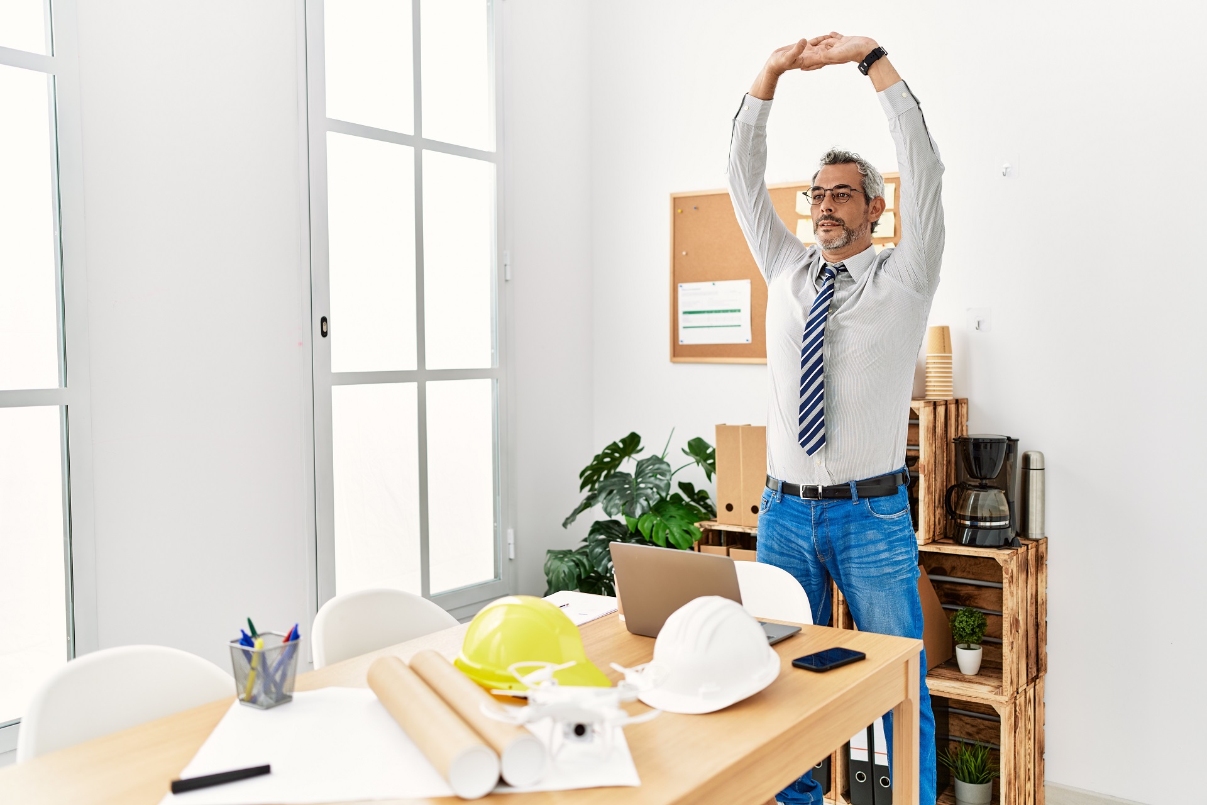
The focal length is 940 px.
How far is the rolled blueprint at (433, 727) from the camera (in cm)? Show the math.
Edges: (380, 657), (490, 791)
Real size parallel to the image plane: about 21.8 cm
Apparent size = sqrt((490 - 380)^2 + (791 - 657)^2) = 173 px
Distance from the camera = focal length * real size / apparent size = 940 * 21.8 / 173 = 118.5 cm
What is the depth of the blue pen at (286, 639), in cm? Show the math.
Edges: (299, 624), (293, 673)
Real size parallel to the image plane: about 7.6 cm
Apparent size = sqrt((299 - 293)^2 + (673 - 624)^2) = 49 px
Distance from the camera = focal length * real size / apparent size = 940 * 7.6 / 49 = 145.8 cm
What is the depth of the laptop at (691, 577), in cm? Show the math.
Edges: (615, 588), (810, 611)
Real size parallel to the image plane: about 36.1 cm
Apparent size = sqrt((810 - 615)^2 + (611 - 588)^2) = 196 px
Distance from the camera = focal length * real size / apparent size = 940 * 36.1 / 196 = 173.1 cm
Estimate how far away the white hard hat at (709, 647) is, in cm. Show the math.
Edges: (644, 671), (780, 670)
Real size parallel to the image plane: about 20.5 cm
Apparent size = sqrt((780 - 644)^2 + (671 - 670)^2) = 136 px
Distance from the camera = focal length * real size / apparent size = 940 * 20.5 / 136 = 141.7 cm
